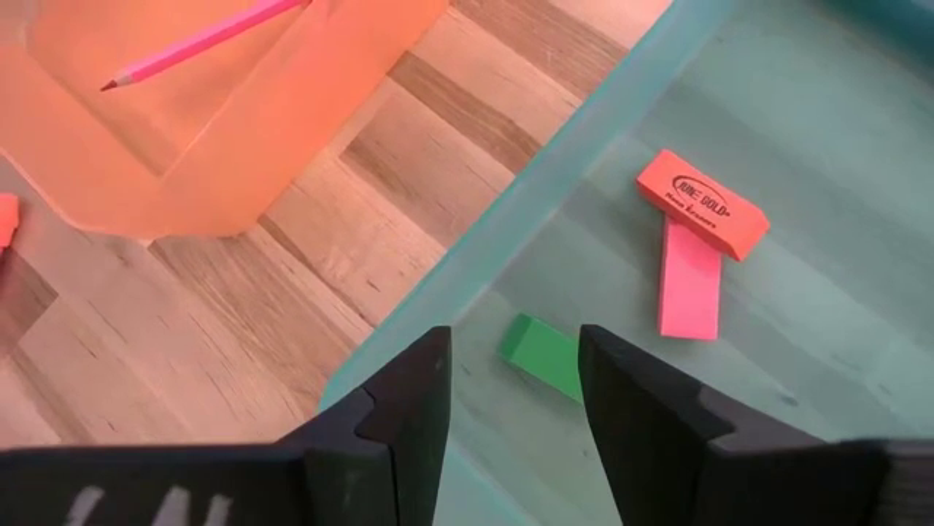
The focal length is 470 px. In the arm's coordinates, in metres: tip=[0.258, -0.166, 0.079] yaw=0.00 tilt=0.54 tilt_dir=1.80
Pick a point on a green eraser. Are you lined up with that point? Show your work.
Green eraser: at (543, 358)
Spot straight below the gripper: (530, 343)
Offset right in the picture ≈ 0.005 m
Offset up in the picture ≈ -0.006 m
Picture right, in the arm's axes = (cos(yaw), sin(yaw)) = (cos(0.00), sin(0.00)) = (1.000, 0.000)
Picture up, in the arm's axes = (-sin(yaw), cos(yaw)) = (0.000, 1.000)
Move = offset right · picture right + offset up · picture up = 0.005 · (1.000, 0.000) + (-0.006) · (0.000, 1.000) = (0.005, -0.006) m
New position = tip + move = (0.258, -0.166) + (0.005, -0.006) = (0.263, -0.172) m
Length of the move = √(0.005² + (-0.006)²) = 0.008 m
Lined up (within 0.02 m)? 0.008 < 0.02, so yes
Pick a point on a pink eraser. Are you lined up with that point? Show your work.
Pink eraser: at (688, 281)
Spot straight below the gripper: (530, 343)
Offset right in the picture ≈ 0.061 m
Offset up in the picture ≈ 0.024 m
Picture right, in the arm's axes = (cos(yaw), sin(yaw)) = (cos(0.00), sin(0.00)) = (1.000, 0.000)
Picture up, in the arm's axes = (-sin(yaw), cos(yaw)) = (0.000, 1.000)
Move = offset right · picture right + offset up · picture up = 0.061 · (1.000, 0.000) + 0.024 · (0.000, 1.000) = (0.061, 0.024) m
New position = tip + move = (0.258, -0.166) + (0.061, 0.024) = (0.319, -0.142) m
Length of the move = √(0.061² + 0.024²) = 0.066 m
Lined up (within 0.02 m)? 0.066 ≥ 0.02, so no
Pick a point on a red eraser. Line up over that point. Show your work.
Red eraser: at (705, 205)
Spot straight below the gripper: (530, 343)
Offset right in the picture ≈ 0.068 m
Offset up in the picture ≈ 0.053 m
Picture right, in the arm's axes = (cos(yaw), sin(yaw)) = (cos(0.00), sin(0.00)) = (1.000, 0.000)
Picture up, in the arm's axes = (-sin(yaw), cos(yaw)) = (0.000, 1.000)
Move = offset right · picture right + offset up · picture up = 0.068 · (1.000, 0.000) + 0.053 · (0.000, 1.000) = (0.068, 0.053) m
New position = tip + move = (0.258, -0.166) + (0.068, 0.053) = (0.326, -0.113) m
Length of the move = √(0.068² + 0.053²) = 0.086 m
Lined up before moving (within 0.02 m)? 0.086 ≥ 0.02, so no
